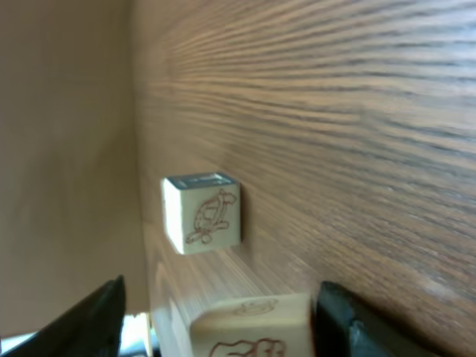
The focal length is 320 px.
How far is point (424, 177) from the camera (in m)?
0.064
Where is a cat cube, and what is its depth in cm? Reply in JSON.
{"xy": [201, 194], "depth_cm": 13.8}
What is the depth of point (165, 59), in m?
0.262
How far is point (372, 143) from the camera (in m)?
0.075
